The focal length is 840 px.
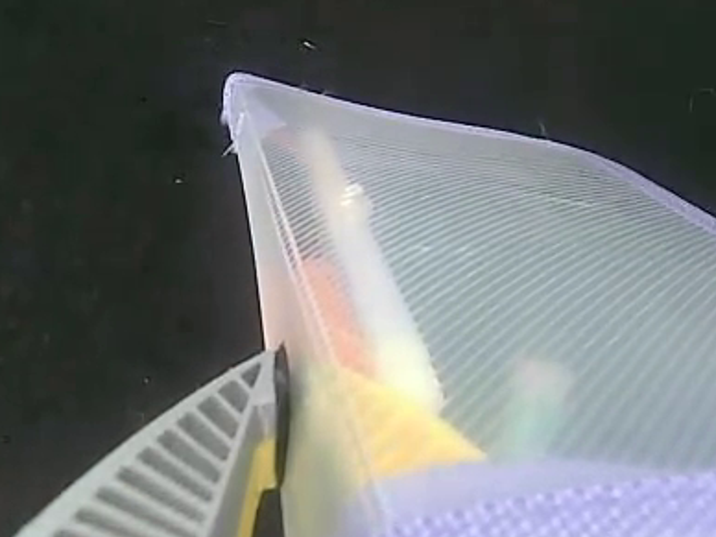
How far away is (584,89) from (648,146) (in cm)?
3.1

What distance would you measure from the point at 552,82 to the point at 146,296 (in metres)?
0.15

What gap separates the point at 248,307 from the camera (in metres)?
0.28

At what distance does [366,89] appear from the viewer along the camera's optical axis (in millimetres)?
271

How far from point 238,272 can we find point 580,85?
0.428ft

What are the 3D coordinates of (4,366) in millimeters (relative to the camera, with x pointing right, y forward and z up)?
(-110, 266, -30)

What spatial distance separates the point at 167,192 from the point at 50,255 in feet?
0.13

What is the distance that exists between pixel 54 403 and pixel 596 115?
201mm

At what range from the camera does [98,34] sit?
257mm

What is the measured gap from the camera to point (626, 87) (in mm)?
282

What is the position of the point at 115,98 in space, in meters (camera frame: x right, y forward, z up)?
(-0.075, 0.261, 0.053)

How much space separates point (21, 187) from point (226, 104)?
2.65 inches

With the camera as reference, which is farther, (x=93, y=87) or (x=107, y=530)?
(x=93, y=87)

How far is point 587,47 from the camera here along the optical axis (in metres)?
0.28

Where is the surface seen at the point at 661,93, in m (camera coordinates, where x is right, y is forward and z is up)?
(0.104, 0.284, 0.060)

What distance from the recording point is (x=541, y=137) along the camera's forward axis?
0.921ft

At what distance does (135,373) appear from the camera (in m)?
0.27

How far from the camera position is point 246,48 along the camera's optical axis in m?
0.26

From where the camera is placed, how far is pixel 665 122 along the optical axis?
0.29 meters

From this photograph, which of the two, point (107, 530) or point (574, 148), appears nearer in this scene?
point (107, 530)
